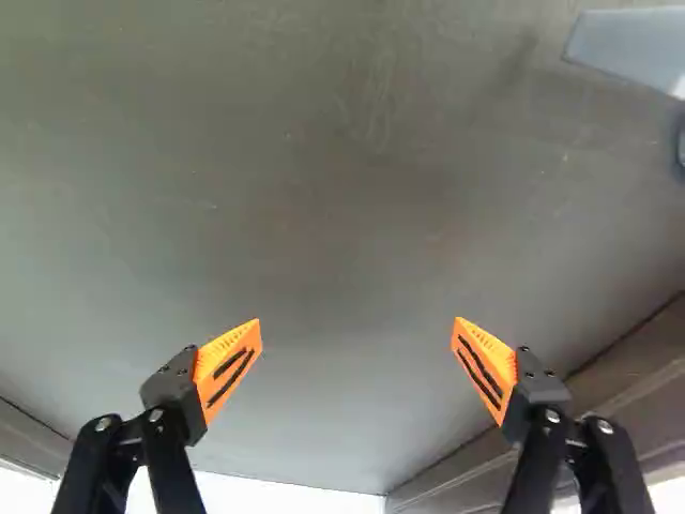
Prompt: I want to know how far pixel (209,42) is from the camera. (in mm) A rough figure will do.
Response: about 112 millimetres

Prompt: Which is further off, pixel (481,213) or pixel (474,388)?
Response: pixel (474,388)

Prompt: Please tell me the depth of pixel (292,177) as seen from the camera. (in mm) A rough figure will do.
Response: about 148 millimetres

Prompt: how far away is pixel (302,390) from pixel (474,388)
(in mm) A rough figure will do.
Response: about 203 millimetres

Prompt: How much distance lies between pixel (278,308) and pixel (481,213), point to point (mm)? A rough figure will do.
Response: about 172 millimetres

Prompt: Report the depth value at pixel (278,308). (in mm) A rough figure will do.
Response: about 224 millimetres

Prompt: Next, the distance between pixel (209,42) and pixel (105,286). (in mm) A rough figure will do.
Response: about 226 millimetres

Prompt: What is the depth separation between pixel (105,286) and pixel (302,390), the farther of the two (mm)? A rough figure will do.
Response: about 93 millimetres

